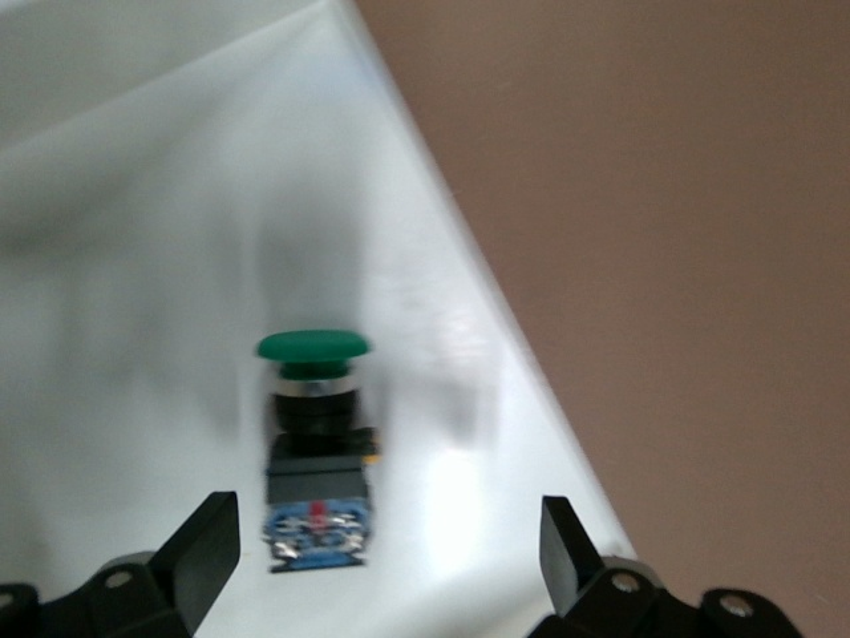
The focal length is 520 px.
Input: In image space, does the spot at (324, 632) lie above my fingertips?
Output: no
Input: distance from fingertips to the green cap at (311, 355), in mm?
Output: ~64 millimeters
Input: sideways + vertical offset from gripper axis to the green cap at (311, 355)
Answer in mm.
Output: left 33 millimeters and up 43 millimeters
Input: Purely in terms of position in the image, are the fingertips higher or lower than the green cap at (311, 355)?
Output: lower
